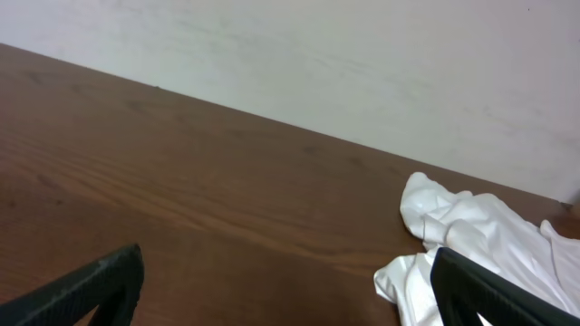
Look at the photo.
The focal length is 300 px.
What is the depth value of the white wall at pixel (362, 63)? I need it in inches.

21.1 inches.

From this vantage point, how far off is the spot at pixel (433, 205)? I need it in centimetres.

45.1 centimetres.

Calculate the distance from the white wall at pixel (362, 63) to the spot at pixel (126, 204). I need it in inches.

17.4 inches.

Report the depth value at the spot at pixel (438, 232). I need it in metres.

0.385 metres.

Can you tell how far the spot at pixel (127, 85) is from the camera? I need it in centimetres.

58.7 centimetres.

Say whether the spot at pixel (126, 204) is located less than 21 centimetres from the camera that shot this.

No.

